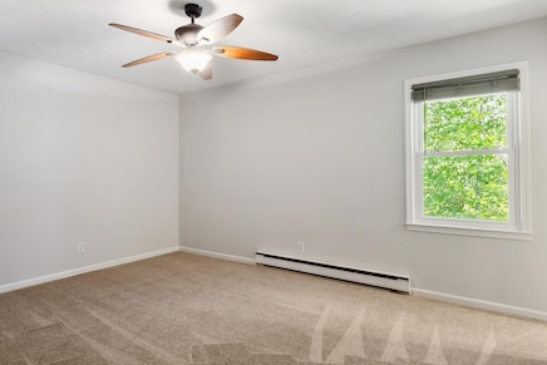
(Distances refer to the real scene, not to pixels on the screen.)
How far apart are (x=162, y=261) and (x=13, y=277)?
5.84 feet

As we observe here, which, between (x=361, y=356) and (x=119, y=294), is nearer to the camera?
(x=361, y=356)

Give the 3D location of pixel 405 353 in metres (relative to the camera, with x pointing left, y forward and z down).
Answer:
(-0.87, 2.65, 1.14)

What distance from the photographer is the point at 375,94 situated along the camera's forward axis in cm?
405

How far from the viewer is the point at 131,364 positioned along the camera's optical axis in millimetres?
2332

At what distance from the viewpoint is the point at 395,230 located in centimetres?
399

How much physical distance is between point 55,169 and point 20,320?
1.75 m

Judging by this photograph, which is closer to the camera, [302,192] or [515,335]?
[515,335]

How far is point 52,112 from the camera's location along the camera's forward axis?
3967 millimetres

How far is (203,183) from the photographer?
5423 millimetres

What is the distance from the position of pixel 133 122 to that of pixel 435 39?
12.2 feet

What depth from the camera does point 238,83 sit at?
507cm

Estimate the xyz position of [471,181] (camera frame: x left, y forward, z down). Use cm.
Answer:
(-179, 366, -2)

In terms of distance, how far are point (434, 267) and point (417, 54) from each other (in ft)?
6.81

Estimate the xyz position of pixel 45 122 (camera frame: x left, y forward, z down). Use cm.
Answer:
(254, 391, -67)

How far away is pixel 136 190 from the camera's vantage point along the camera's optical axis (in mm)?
5029

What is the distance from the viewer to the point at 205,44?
2.82 m

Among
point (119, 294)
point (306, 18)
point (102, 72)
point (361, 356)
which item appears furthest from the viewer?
point (102, 72)

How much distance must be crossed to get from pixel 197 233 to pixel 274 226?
134 cm

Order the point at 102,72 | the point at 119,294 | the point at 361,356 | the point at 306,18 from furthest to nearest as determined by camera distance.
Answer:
1. the point at 102,72
2. the point at 119,294
3. the point at 306,18
4. the point at 361,356

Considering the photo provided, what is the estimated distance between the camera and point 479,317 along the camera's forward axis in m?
3.33

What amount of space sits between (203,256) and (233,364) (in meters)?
3.05

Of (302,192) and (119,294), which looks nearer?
(119,294)
